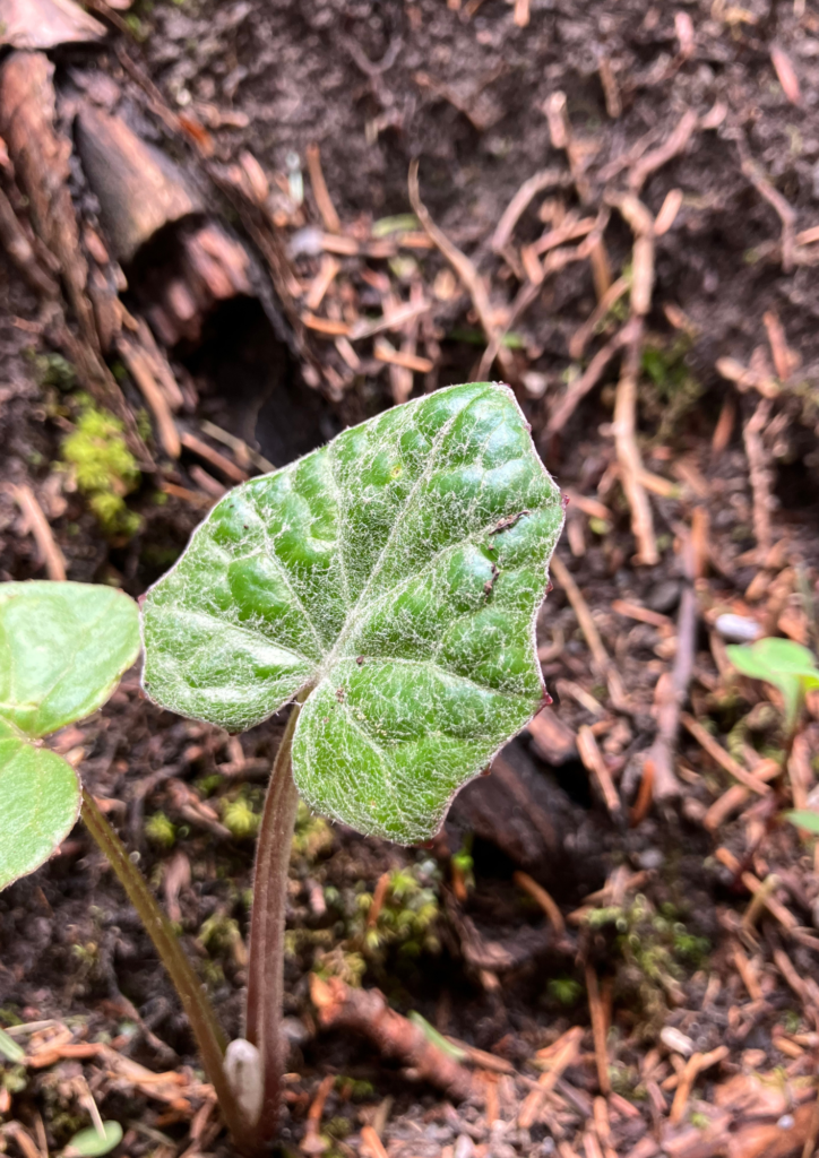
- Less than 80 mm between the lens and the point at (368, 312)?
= No.
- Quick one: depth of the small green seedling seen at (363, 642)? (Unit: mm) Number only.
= 87
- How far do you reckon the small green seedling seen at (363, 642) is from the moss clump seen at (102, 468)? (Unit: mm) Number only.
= 55
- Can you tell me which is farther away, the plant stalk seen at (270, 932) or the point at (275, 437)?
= point at (275, 437)
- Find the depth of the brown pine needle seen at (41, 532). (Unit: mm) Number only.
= 120
